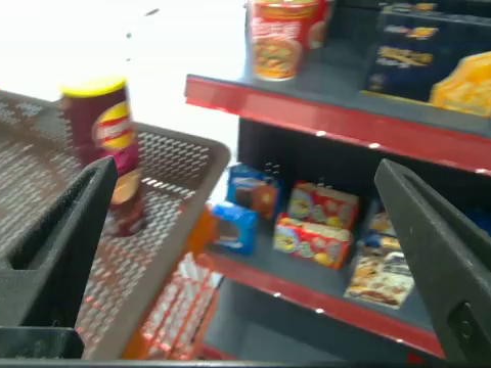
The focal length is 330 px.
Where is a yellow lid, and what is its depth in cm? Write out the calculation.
Pixel: (95, 87)
Edges: (64, 94), (124, 80)
Span in pixels = sqrt((124 - 64)^2 + (94 - 80)^2) = 62 px
Actual span ≈ 5.5 cm
Depth = focal length * actual span / span in pixels = 330 * 5.5 / 62 = 29.3 cm
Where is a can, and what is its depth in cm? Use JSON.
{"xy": [282, 16], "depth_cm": 42.5}
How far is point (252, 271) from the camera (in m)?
0.73
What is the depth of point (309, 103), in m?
0.46
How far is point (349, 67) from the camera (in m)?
0.52
